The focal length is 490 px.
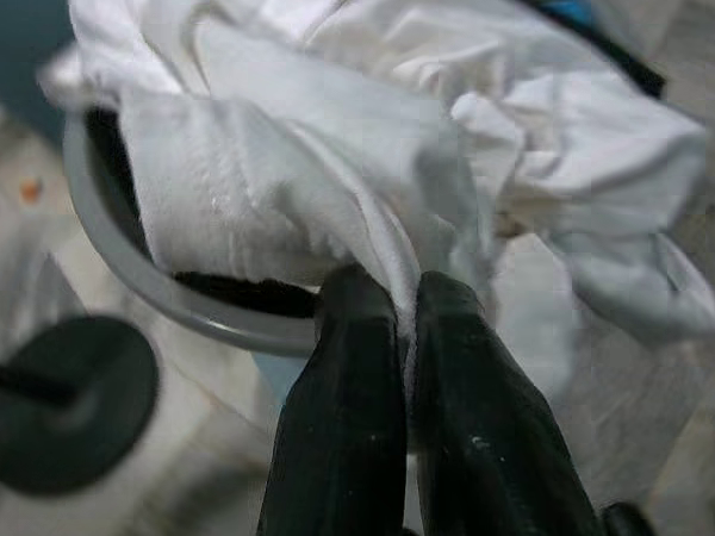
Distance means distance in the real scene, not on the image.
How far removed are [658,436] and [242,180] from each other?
2.679 feet

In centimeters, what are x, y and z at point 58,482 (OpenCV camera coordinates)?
(-49.4, 35.6, 79.3)

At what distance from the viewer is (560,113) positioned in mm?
186

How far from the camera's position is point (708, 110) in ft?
3.12

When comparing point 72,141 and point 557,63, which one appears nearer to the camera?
point 557,63

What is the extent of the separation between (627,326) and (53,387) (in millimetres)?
878

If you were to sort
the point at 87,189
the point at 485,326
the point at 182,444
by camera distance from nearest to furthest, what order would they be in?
the point at 485,326 → the point at 87,189 → the point at 182,444

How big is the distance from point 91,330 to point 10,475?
0.27m

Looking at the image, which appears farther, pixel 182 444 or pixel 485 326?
pixel 182 444

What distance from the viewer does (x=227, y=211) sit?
89 millimetres

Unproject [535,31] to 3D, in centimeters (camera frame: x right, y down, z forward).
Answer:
(7.3, -9.7, 19.4)

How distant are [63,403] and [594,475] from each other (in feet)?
2.82

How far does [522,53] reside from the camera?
19.3 centimetres

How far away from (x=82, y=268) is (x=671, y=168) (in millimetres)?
1016

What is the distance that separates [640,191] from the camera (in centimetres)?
17.8

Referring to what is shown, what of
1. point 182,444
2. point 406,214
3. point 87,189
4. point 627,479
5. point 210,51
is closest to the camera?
point 406,214

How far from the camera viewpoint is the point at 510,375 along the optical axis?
64 mm

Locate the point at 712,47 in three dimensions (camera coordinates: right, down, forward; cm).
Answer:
(76.8, -47.9, 102.2)

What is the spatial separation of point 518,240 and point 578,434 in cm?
65.2

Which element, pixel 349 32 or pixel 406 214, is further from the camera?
pixel 349 32

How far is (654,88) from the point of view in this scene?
237 millimetres

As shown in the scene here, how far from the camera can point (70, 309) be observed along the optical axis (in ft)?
3.00

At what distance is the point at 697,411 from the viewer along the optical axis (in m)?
0.71
